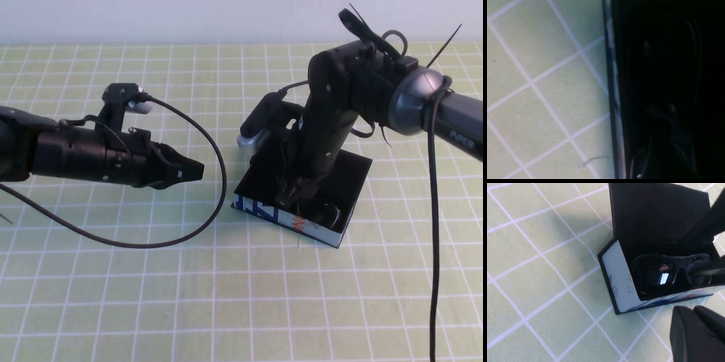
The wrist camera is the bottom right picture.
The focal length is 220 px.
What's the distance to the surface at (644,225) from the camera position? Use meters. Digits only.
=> 0.230
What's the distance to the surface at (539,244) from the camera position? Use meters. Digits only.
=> 0.208
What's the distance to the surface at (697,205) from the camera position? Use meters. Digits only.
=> 0.283
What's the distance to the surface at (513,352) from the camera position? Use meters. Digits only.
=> 0.161
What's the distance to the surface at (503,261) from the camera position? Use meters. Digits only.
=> 0.185
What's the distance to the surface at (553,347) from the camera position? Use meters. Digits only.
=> 0.176
